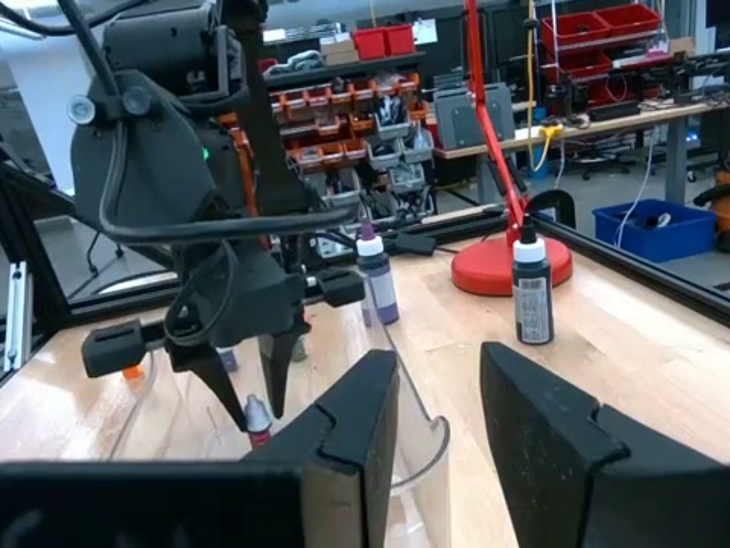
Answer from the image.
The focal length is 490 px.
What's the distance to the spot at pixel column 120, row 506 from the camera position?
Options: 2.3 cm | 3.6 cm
3.6 cm
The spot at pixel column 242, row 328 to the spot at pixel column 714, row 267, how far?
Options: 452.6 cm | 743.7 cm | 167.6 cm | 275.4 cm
275.4 cm
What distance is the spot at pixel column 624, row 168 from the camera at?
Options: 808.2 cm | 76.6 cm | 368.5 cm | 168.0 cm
368.5 cm
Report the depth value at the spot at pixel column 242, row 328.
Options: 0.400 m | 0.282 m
0.282 m
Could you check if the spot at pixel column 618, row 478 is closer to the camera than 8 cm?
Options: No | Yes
Yes
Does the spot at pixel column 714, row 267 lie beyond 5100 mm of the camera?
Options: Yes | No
No
